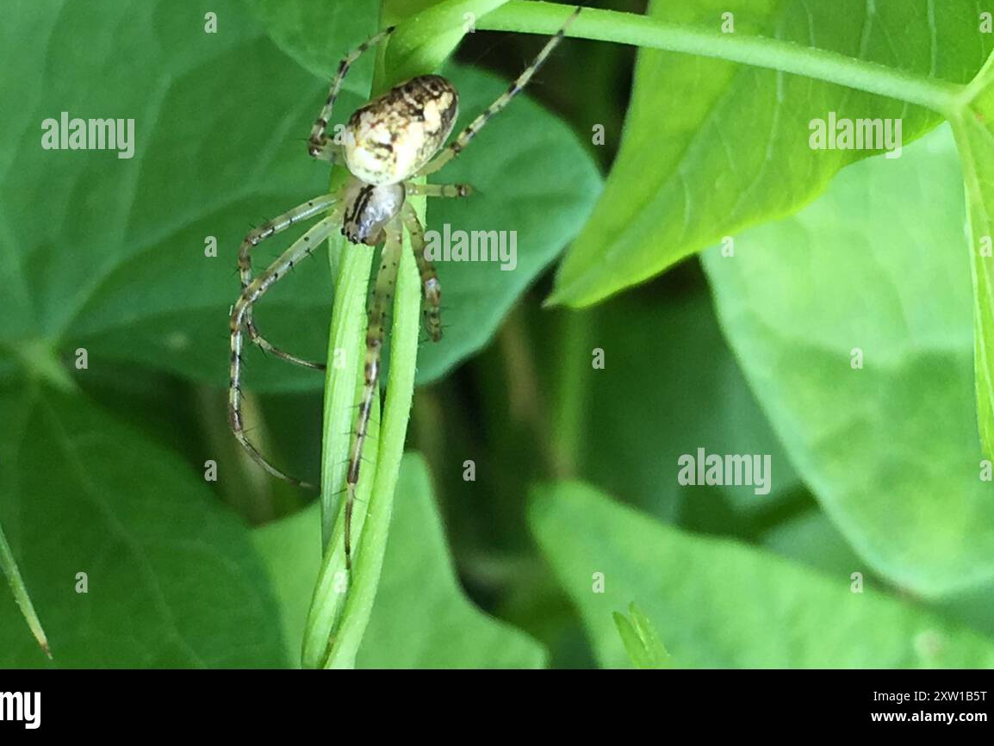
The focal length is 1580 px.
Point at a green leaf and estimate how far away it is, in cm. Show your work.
Location: (399, 590)
Endpoints: (260, 528), (542, 662)
Apparent size = √((542 - 260)² + (662 - 528)²) = 312 px
True size ≈ 1.5 cm
Depth = focal length × true size / apparent size = 1580 × 1.5 / 312 = 7.6 cm
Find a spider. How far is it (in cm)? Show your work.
Location: (369, 220)
Endpoints: (261, 466), (574, 13)
Apparent size = √((574 - 261)² + (466 - 13)²) = 551 px
True size ≈ 2.2 cm
Depth = focal length × true size / apparent size = 1580 × 2.2 / 551 = 6.3 cm
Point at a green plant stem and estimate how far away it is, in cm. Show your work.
Location: (727, 48)
Endpoints: (481, 18), (959, 92)
Apparent size = √((959 - 481)² + (92 - 18)²) = 484 px
True size ≈ 1.7 cm
Depth = focal length × true size / apparent size = 1580 × 1.7 / 484 = 5.5 cm
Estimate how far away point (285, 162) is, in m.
0.074
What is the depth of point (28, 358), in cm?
7.5
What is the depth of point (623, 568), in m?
0.078
